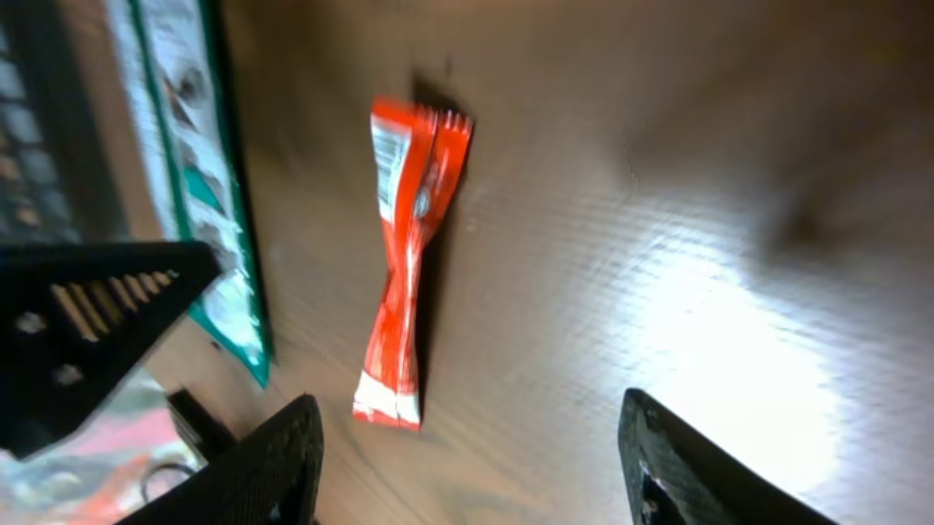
the packet seen at 419,133 forward offset from the jaw tips along the gripper's axis (centimeters): 8.2
lateral correction for the packet seen at 419,133: left
fingertips to the barcode (centimeters): 9.7
the packet seen at 419,133 vertical alignment error from the gripper's centerline, hand camera (centimeters; use signs: + is up): +4.5
